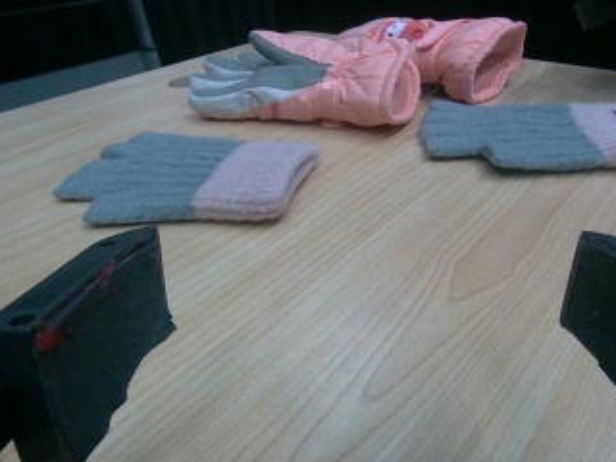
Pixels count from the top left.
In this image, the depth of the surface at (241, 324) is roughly 17.4 centimeters.
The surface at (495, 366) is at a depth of 14.6 centimeters.
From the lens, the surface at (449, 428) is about 13.0 centimeters away.
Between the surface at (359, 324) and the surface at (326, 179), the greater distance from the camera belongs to the surface at (326, 179).
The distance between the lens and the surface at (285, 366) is 15.5 centimeters.
